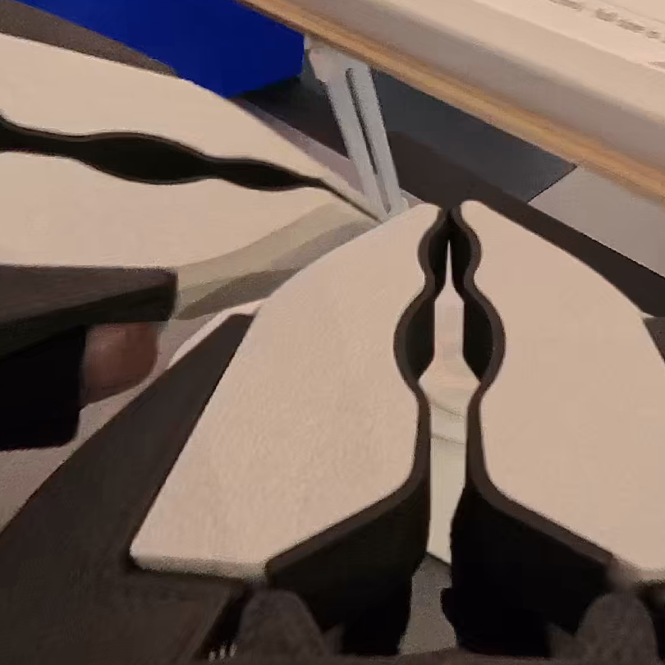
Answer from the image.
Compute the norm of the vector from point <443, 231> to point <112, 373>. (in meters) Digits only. 0.075
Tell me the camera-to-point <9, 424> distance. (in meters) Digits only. 0.144
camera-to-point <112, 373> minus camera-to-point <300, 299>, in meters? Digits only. 0.045
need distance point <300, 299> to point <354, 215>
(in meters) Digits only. 0.060
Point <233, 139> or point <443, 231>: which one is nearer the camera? point <443, 231>
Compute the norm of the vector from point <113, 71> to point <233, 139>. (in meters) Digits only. 0.030
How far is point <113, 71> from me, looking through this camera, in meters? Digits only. 0.153
